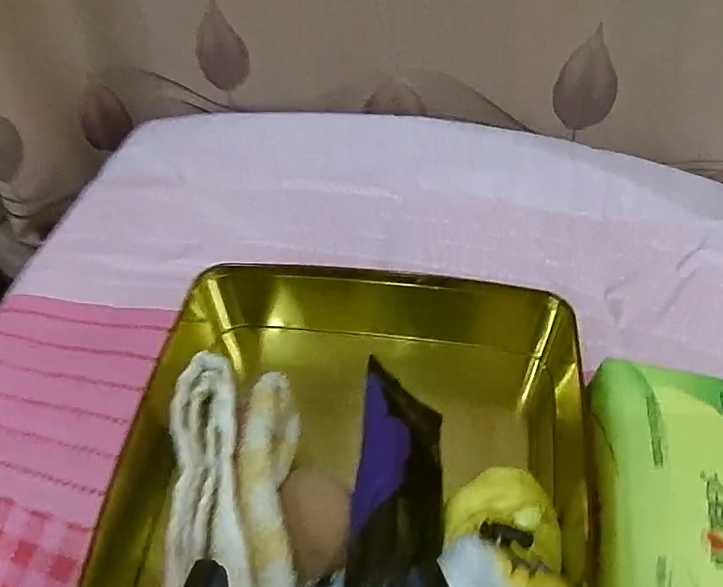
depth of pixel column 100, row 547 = 6.3in.
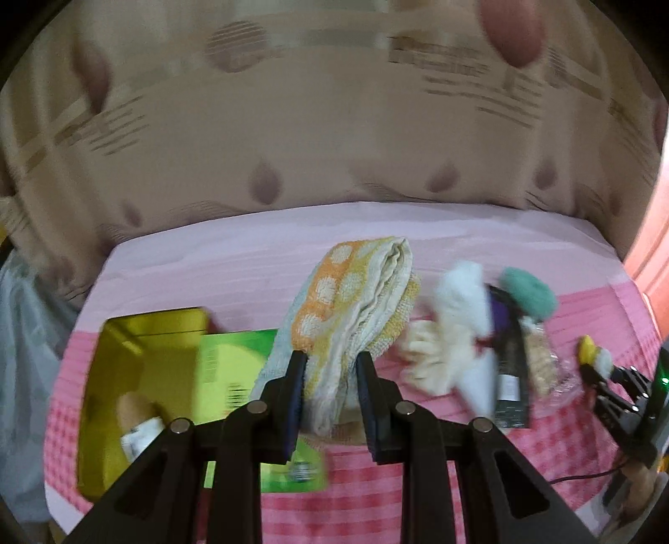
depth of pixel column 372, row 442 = 2.7in.
